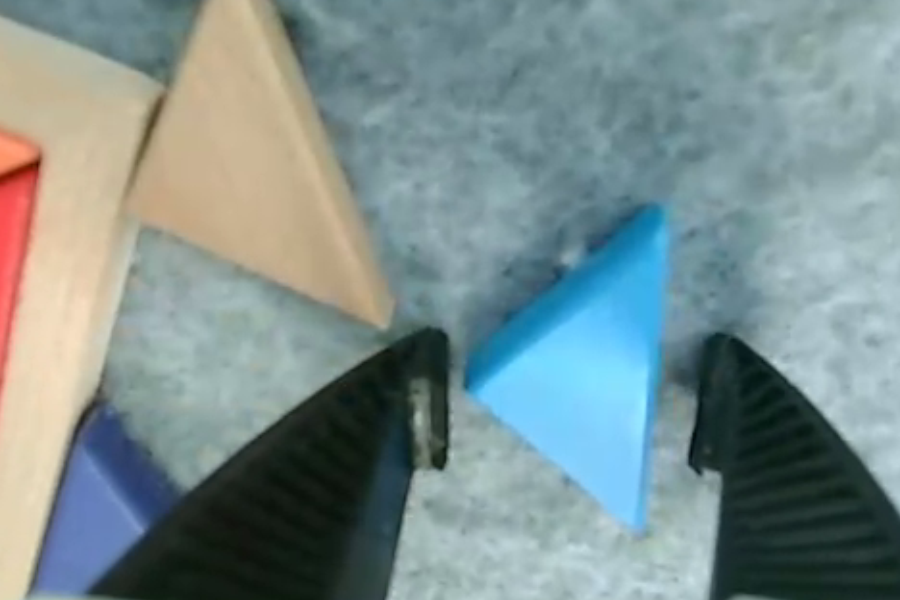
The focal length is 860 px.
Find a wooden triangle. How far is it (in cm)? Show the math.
Position in the image: (254, 166)
Endpoints: (131, 207), (323, 127)
Size in pixels = sqrt((323 - 131)**2 + (207 - 127)**2) = 208 px
Physical size ~ 2.4 cm
Distance from the camera = focal length * physical size / size in pixels = 860 * 2.4 / 208 = 9.9 cm
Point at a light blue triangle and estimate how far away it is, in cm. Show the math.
Position in the image: (585, 358)
Endpoints: (475, 349), (662, 369)
Size in pixels = sqrt((662 - 475)**2 + (369 - 349)**2) = 188 px
Physical size ~ 2.5 cm
Distance from the camera = focal length * physical size / size in pixels = 860 * 2.5 / 188 = 11.4 cm
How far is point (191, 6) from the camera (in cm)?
10.0
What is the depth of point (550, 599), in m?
0.140
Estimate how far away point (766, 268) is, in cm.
11.1
